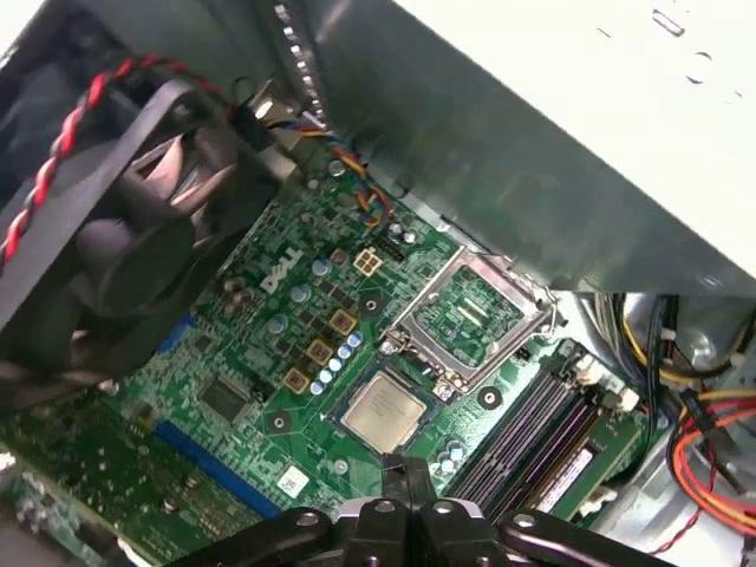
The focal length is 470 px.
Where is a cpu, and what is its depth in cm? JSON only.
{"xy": [383, 410], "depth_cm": 23.0}
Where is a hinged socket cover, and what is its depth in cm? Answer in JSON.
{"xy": [466, 314], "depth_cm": 23.6}
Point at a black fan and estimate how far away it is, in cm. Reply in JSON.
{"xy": [106, 236], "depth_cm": 12.0}
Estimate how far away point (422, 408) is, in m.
0.23
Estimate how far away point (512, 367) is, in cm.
23.6
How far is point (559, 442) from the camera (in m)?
0.23
